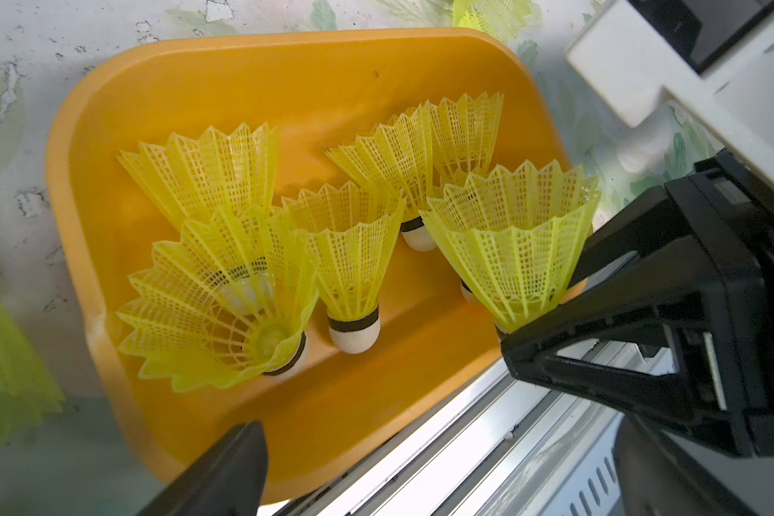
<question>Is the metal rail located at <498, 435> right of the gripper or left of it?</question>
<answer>Right</answer>
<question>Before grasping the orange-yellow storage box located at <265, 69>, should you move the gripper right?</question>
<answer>No</answer>
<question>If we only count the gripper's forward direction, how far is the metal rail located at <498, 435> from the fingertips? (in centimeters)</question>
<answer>Approx. 10.1 cm</answer>
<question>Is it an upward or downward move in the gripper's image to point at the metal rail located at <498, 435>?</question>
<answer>Down</answer>
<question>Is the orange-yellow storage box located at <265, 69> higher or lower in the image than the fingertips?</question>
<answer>Higher</answer>
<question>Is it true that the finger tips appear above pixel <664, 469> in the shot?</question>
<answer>Yes</answer>
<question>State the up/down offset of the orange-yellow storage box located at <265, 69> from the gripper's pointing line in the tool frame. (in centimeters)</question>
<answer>Up 5.6 cm</answer>
